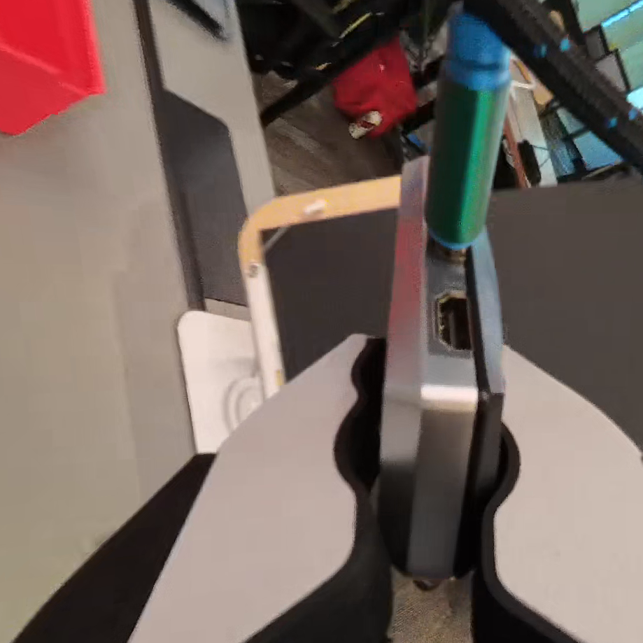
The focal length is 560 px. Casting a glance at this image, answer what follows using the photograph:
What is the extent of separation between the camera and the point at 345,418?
9.9 centimetres

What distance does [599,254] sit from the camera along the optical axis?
0.503 metres

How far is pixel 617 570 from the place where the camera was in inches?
2.49

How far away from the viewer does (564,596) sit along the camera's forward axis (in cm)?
6.1

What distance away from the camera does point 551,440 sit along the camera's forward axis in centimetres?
8.8

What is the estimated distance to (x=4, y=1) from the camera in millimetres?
582

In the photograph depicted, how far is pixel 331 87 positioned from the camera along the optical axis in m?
2.783

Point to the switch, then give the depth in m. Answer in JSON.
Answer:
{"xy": [434, 425], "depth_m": 0.075}

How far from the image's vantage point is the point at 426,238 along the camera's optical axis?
0.341 feet

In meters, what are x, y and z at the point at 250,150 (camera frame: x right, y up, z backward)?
(-0.076, 0.217, -0.823)

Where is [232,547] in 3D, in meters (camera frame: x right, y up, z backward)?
(-0.011, -0.031, -0.076)
